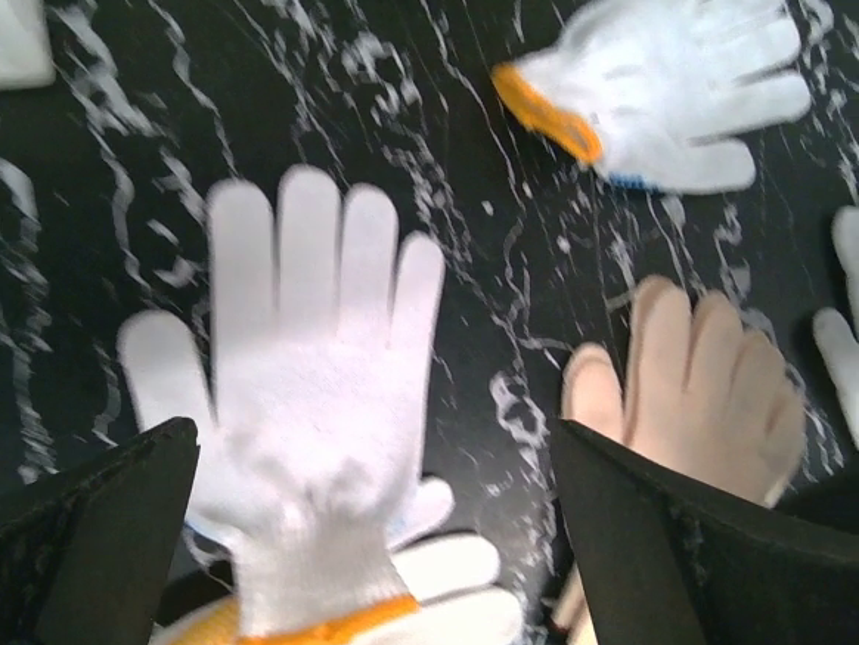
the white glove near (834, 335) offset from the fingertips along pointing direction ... 16cm
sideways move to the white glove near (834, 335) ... 29cm right
